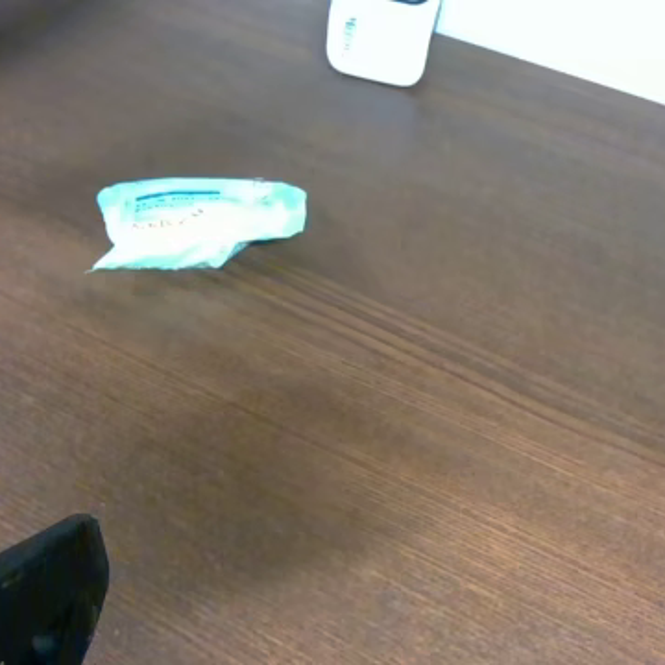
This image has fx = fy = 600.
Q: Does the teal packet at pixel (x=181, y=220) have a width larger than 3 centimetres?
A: yes
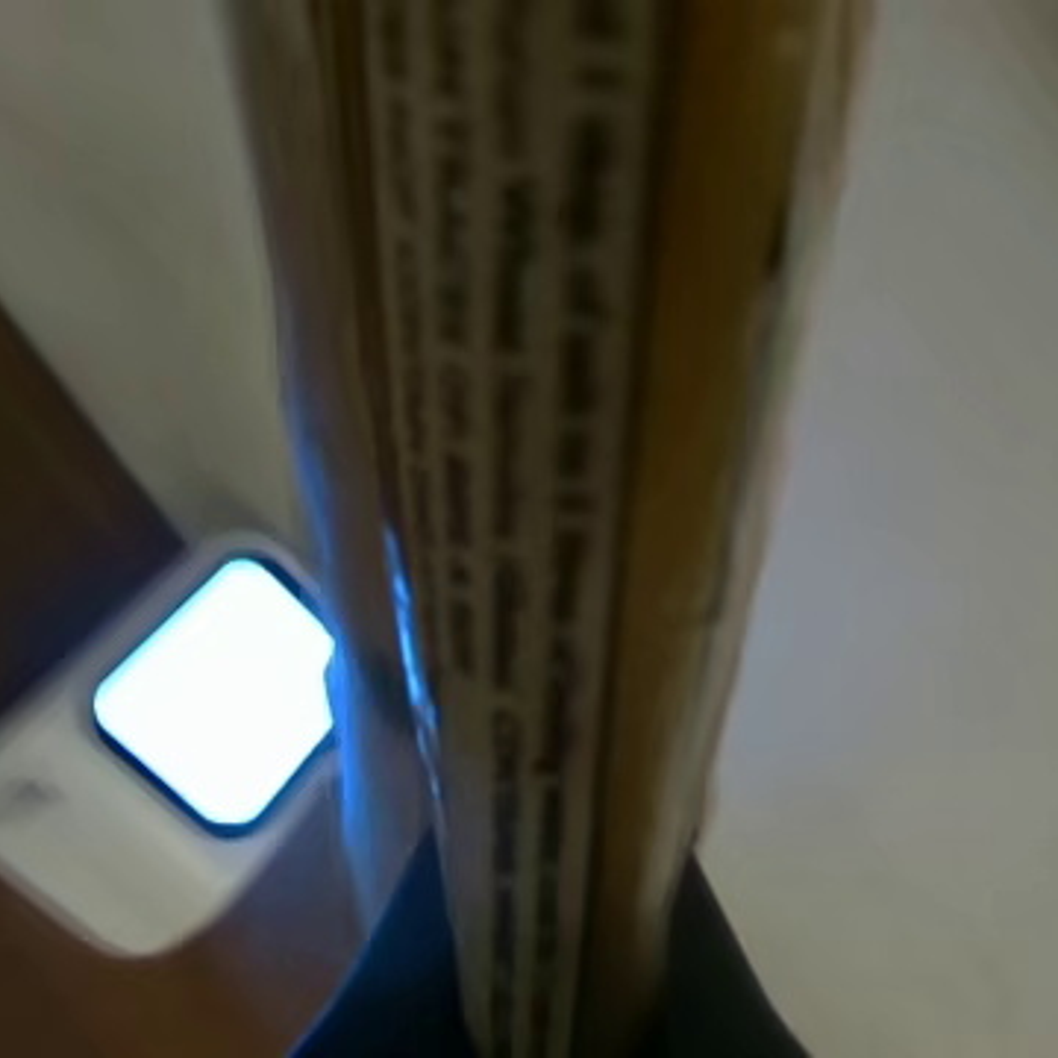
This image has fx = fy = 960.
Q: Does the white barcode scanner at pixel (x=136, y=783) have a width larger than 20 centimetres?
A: no
